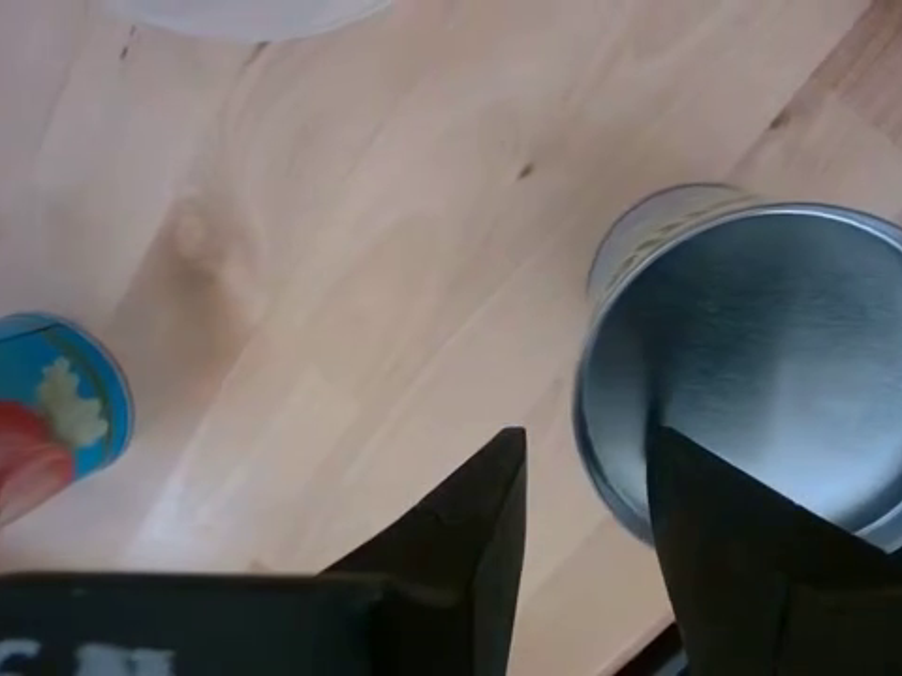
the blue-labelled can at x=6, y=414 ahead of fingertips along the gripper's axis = 0.07 metres
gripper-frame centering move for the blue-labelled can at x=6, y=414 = left by 0.17 metres, down by 0.03 metres
